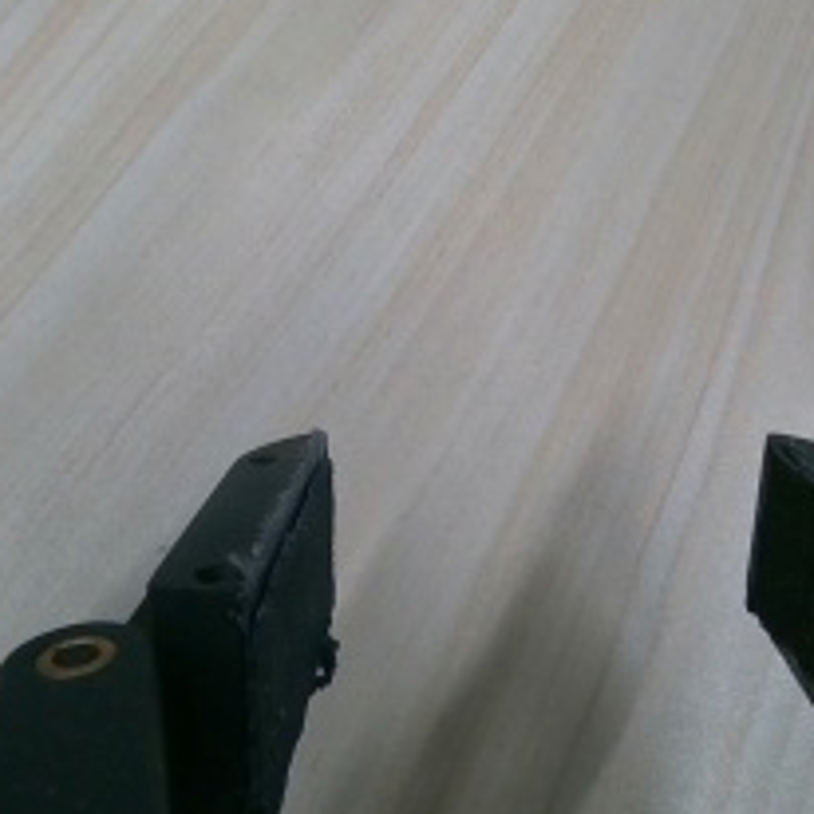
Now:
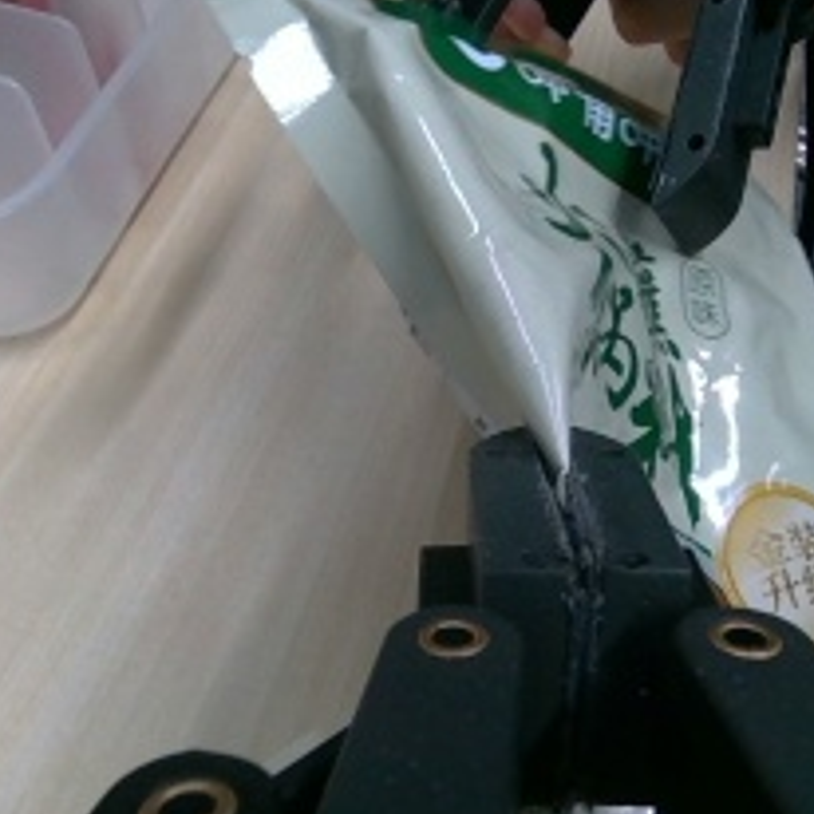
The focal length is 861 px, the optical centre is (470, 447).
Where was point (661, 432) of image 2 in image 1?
out of view
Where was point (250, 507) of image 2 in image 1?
[537, 170]
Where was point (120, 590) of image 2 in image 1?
[367, 238]
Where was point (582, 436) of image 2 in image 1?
moved
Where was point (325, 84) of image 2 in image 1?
out of view
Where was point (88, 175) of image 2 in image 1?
out of view
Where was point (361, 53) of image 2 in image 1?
out of view
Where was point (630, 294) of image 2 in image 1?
out of view
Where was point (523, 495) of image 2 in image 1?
on the gripper
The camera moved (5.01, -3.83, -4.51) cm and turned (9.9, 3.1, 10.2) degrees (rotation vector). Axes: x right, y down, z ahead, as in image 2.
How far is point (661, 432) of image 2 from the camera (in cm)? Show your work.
Same point in image 1: out of view, so can't triangulate
Depth by eye ≈ 13.2 cm
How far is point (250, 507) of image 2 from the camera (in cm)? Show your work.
Same point in image 1: (537, 170)
Lens distortion: small
With the camera's turn undone = (537, 170) rotated by (-9.9, -3.1, -10.2) degrees = (454, 324)
Shift in x = 454 − 250 = 204 px
Pixels from centre = 454 − 470 = -16 px
Depth = (focal length × move right − pixels from centre × move ahead) / shift = (861 × 5.01 − (-16) × (-4.51)) / 204 = (4313.61 − 72.16) / 204 = 4241.45 / 204 = 20.8 cm
